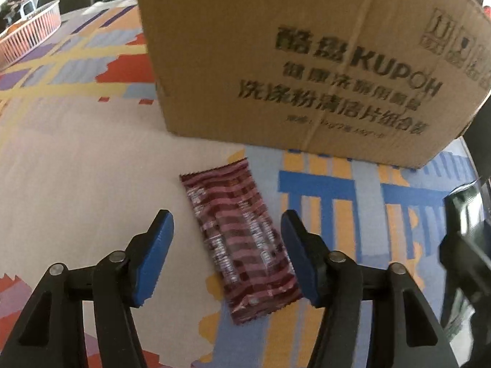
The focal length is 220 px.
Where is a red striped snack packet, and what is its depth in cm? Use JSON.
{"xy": [238, 244], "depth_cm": 11.6}
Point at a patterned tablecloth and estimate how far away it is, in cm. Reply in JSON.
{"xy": [48, 164], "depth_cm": 15.1}
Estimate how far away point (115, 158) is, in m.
0.157
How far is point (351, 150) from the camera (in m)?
0.146
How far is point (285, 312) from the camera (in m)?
0.100
